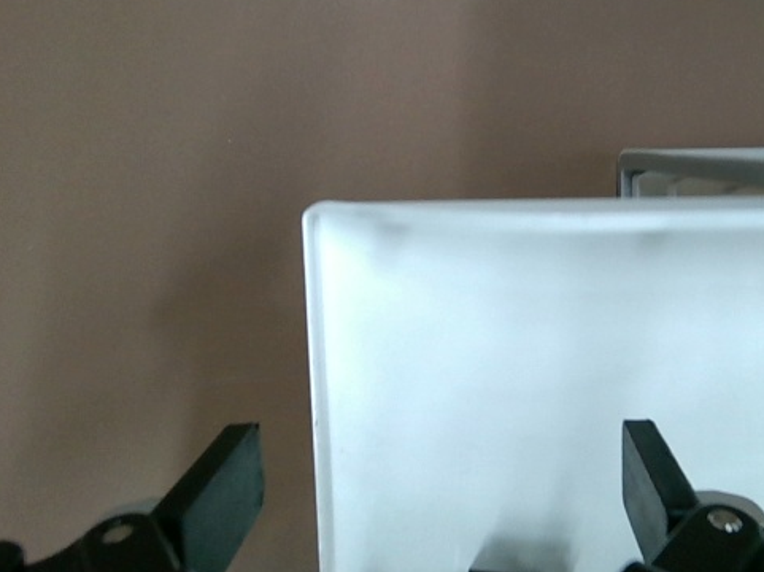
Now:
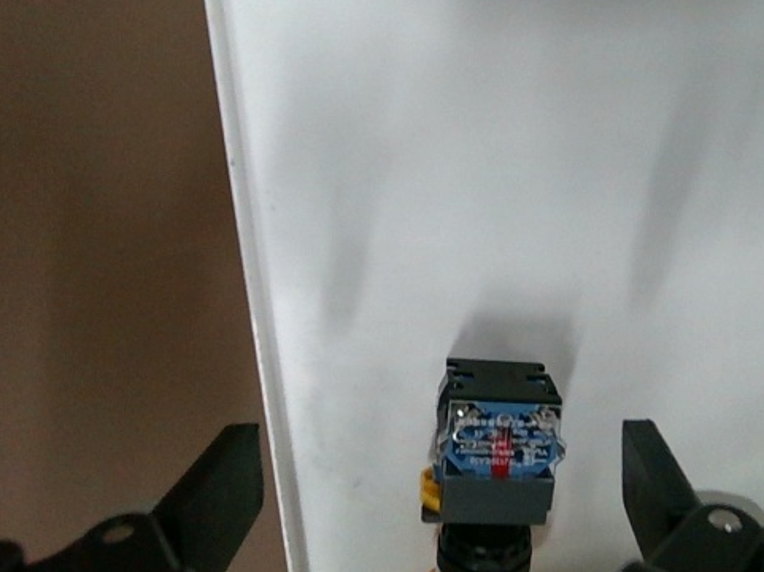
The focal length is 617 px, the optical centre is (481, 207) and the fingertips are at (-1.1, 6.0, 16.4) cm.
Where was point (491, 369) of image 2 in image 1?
out of view
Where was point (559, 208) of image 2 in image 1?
[565, 459]
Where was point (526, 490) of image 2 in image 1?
out of view
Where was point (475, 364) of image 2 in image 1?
out of view
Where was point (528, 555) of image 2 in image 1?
out of view
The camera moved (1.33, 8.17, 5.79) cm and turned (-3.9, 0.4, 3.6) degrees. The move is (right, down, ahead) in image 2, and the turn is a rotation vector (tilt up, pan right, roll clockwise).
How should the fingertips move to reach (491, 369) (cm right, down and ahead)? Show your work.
Same point in image 1: out of view, so can't triangulate
Estimated depth: about 19.7 cm
Right of the camera = (x - centre x) * depth / focal length = (491 - 481) * 19.7 / 617 = 0.3 cm
Down from the camera = (y - centre y) * depth / focal length = (369 - 207) * 19.7 / 617 = 5.2 cm
From the fingertips = (right, down, depth) - fingertips = (0.3, 5.2, 19.7) - (-1.1, 6.0, 16.4) = (1.4, -0.8, 3.3) cm
Would the fingertips close on that exact spot? no
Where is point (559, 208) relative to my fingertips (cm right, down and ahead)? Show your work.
Same point in image 1: (565, 459)
Lens distortion: small
Corrected for the turn = (565, 459) rotated by (3.9, -0.4, -3.6) degrees = (573, 406)
Parallax in y = 406 - 208 = 198 px
Pixels from centre = 406 - 207 = 199 px
Depth = (focal length * move down - pixels from centre * move ahead) / parallax = (617 * 8.17 - 199 * 5.79) / 198 = (5040.89 - 1152.21) / 198 = 3888.68 / 198 = 19.6 cm
Right of the camera = (x - centre x) * depth / focal length = (559 - 481) * 19.6 / 617 = 2.5 cm
Down from the camera = (y - centre y) * depth / focal length = (208 - 207) * 19.6 / 617 = 0.0 cm
From the fingertips = (right, down, depth) - fingertips = (2.5, 0.0, 19.6) - (-1.1, 6.0, 16.4) = (3.6, -6.0, 3.2) cm
Would the fingertips close on that exact spot? no
